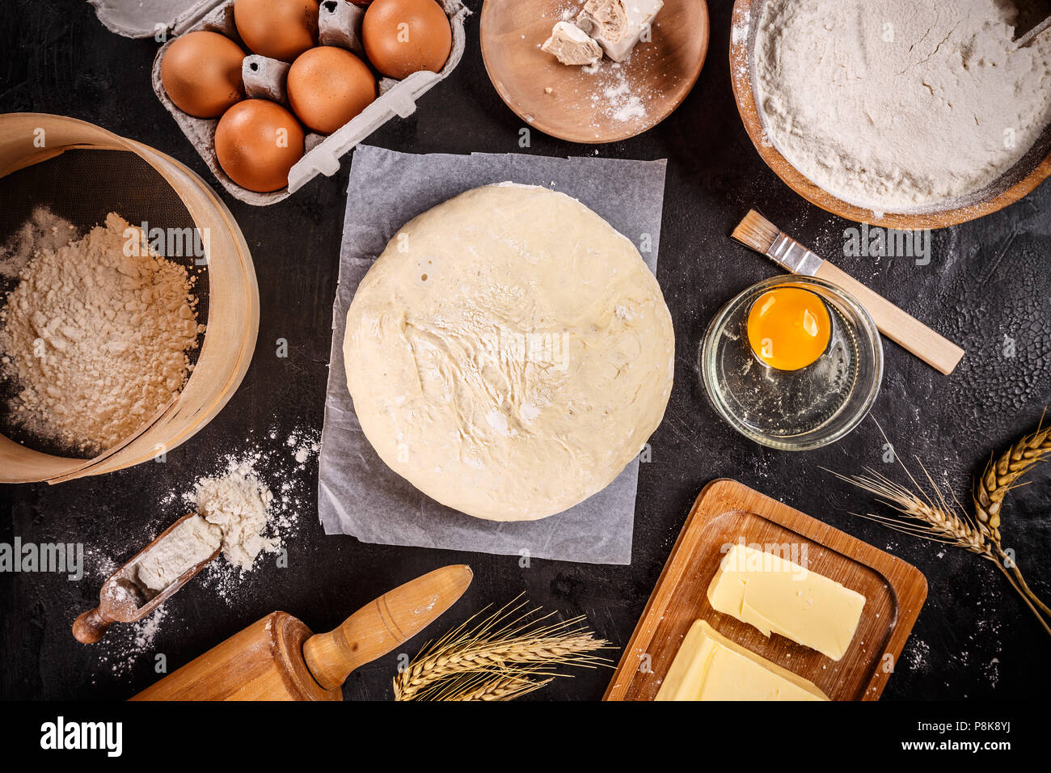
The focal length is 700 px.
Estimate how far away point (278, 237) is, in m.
0.402
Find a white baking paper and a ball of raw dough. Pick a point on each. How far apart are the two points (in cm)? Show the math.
White baking paper: at (343, 439), depth ≈ 39.2 cm
Ball of raw dough: at (508, 353), depth ≈ 33.4 cm
Gap across the image ≈ 10.4 cm
Depth gap = 39.2 - 33.4 = 5.8 cm
Distance = sqrt(gap across the image^2 + depth gap^2) = sqrt(10.4^2 + 5.8^2) = 11.9 cm
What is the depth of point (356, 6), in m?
0.368
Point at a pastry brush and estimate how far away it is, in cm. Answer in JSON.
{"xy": [867, 297], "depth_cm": 38.9}
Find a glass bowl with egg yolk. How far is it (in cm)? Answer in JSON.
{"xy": [792, 363], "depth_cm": 38.6}
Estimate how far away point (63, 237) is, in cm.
37.8
